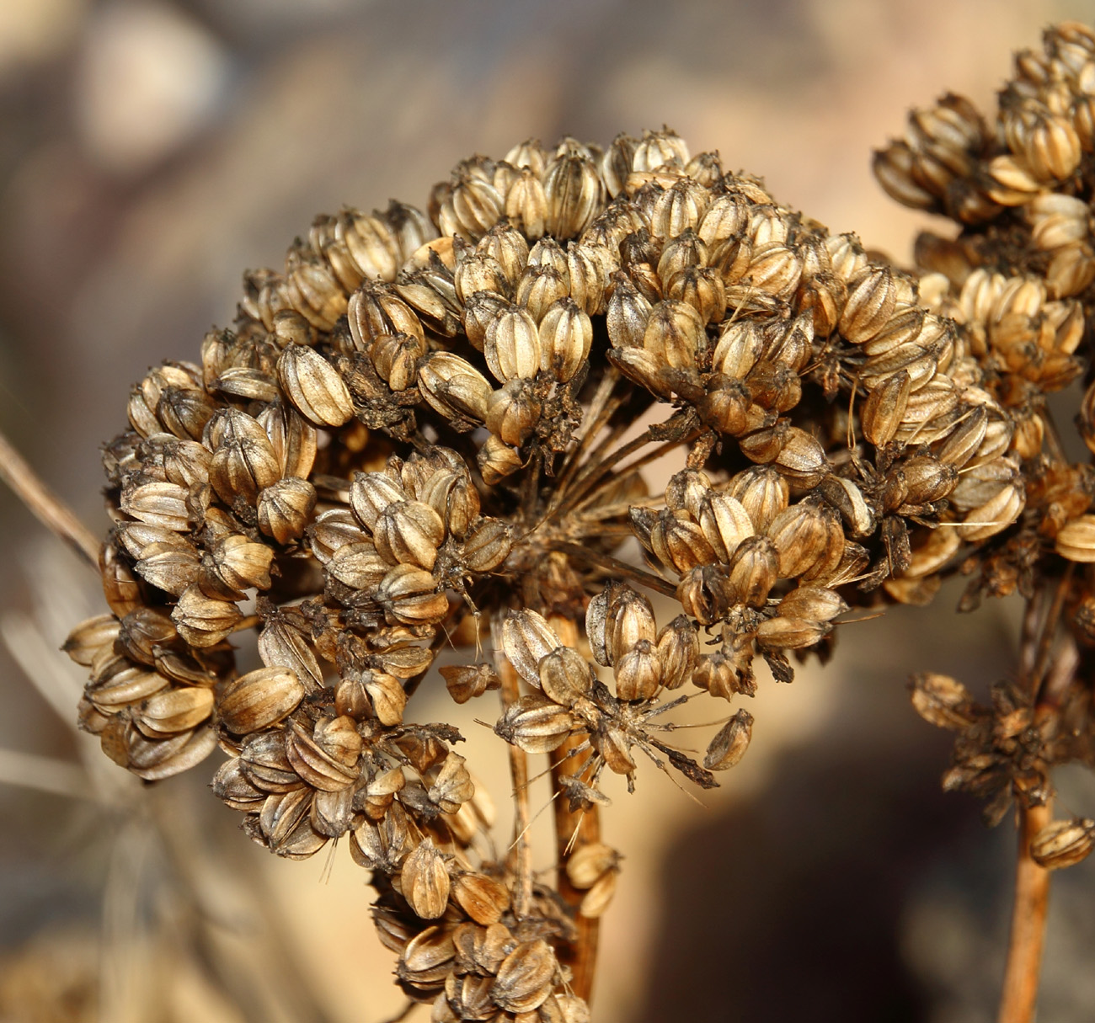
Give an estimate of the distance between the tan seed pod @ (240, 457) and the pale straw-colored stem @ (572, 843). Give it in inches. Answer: approx. 1.4 inches
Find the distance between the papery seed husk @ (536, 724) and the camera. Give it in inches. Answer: approx. 4.2 inches
